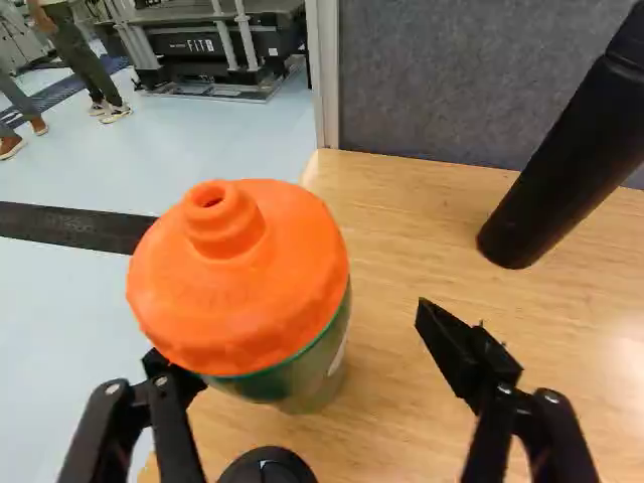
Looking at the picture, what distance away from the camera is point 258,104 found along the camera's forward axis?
7.115 ft

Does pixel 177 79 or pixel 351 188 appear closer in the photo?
pixel 351 188

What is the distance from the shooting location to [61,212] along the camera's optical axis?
1397mm

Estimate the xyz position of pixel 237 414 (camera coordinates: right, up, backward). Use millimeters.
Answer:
(-83, -145, -212)

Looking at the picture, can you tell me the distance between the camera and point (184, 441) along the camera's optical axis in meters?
0.085

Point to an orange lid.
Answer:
(237,276)

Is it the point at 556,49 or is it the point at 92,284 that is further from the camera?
the point at 92,284

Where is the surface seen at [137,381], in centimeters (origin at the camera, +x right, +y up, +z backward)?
(-67.9, -45.9, -82.2)

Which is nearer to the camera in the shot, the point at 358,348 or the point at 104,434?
the point at 104,434

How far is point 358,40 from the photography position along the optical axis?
1.147ft

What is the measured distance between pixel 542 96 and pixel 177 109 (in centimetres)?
275.2

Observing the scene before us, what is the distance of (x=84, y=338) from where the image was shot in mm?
939

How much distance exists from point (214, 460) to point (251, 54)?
8.262ft

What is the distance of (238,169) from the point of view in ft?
5.169

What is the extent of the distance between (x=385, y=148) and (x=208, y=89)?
2.755 m

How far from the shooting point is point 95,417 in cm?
9.0

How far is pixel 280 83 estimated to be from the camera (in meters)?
2.414

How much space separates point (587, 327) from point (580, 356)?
0.125ft
